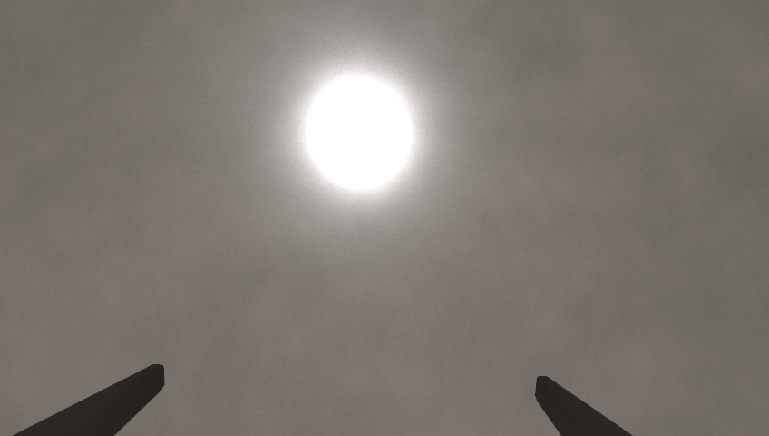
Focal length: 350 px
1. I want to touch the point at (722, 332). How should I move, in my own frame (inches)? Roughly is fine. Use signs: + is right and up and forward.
[5, 0, 1]
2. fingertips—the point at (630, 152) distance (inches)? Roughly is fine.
5
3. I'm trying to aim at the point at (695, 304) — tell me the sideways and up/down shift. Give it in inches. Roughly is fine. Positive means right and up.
[5, 1]
